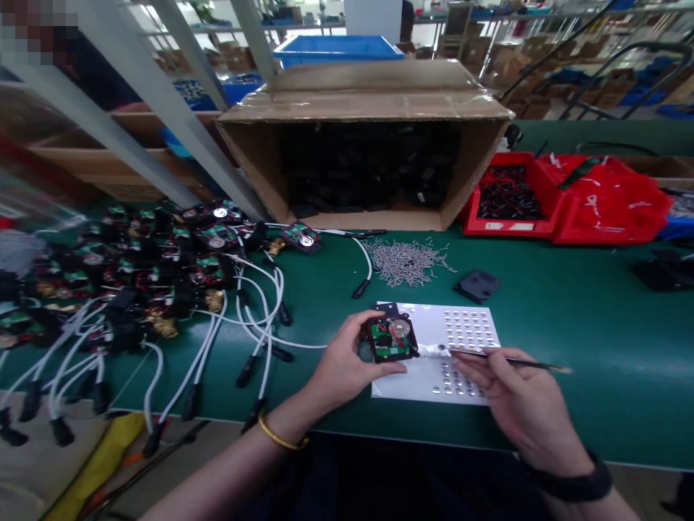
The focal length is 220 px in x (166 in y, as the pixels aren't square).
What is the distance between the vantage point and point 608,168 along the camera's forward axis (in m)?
0.389

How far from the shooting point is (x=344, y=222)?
1.678 ft

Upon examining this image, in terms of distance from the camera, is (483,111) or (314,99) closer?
(483,111)

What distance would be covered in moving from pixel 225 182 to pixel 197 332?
1.150 ft

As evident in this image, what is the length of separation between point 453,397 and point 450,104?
19.92 inches

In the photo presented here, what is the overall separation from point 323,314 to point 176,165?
0.471 m

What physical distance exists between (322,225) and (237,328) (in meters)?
0.304

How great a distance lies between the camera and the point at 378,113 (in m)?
0.264

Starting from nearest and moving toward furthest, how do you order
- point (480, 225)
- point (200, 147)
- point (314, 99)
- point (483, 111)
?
point (483, 111), point (314, 99), point (200, 147), point (480, 225)

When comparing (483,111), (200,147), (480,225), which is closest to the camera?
(483,111)

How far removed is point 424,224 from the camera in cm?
48.6

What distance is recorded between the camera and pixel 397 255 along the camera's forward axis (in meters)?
0.432

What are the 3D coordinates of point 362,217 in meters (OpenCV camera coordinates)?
(0.037, -0.135, 0.517)

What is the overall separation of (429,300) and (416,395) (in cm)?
17.1

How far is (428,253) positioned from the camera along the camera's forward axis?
0.437m

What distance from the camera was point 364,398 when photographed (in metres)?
0.304

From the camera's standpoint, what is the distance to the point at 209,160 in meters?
0.356

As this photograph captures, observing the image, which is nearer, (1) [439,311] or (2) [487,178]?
(1) [439,311]

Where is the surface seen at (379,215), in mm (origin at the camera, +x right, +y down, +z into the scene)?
(77, -142, 519)

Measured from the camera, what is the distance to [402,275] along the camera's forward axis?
409 millimetres

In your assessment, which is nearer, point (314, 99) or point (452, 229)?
point (314, 99)

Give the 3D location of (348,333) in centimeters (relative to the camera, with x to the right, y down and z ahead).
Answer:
(0.3, 11.2, 26.8)

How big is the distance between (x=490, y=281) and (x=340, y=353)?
0.935 ft
